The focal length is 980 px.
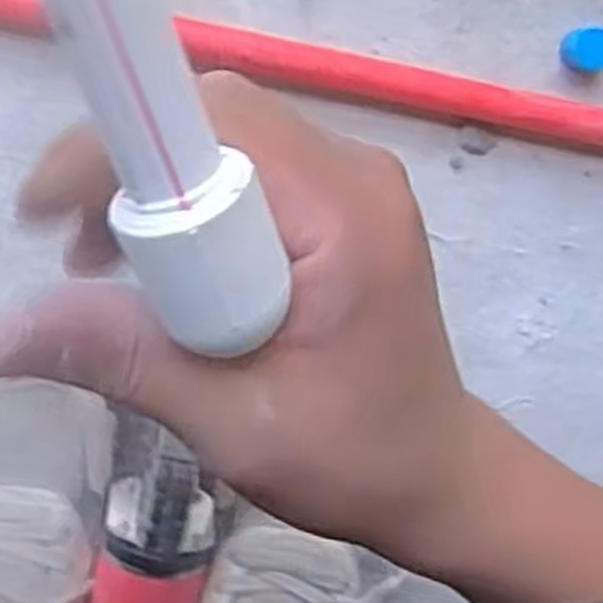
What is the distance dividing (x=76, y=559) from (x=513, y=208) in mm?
288

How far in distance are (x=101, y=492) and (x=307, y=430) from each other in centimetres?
29.8

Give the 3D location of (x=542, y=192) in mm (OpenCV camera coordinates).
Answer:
(132, -61, 539)

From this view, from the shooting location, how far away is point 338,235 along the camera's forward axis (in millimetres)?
213

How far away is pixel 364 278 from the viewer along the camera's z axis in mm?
215

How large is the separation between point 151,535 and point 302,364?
0.885 feet

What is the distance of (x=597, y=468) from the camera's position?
1.898 feet

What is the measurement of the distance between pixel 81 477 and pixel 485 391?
0.732 feet

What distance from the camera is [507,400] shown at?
22.10 inches

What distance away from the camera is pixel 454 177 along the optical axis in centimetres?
53.4

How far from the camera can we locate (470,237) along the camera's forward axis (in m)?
0.542

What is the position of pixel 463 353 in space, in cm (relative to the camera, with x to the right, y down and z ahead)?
(9.0, 2.7, 55.6)

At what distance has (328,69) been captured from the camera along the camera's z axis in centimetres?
49.3

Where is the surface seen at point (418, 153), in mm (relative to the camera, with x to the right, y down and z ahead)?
(64, -81, 529)

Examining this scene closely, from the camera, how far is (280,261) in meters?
0.203

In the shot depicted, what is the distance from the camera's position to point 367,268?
0.215m
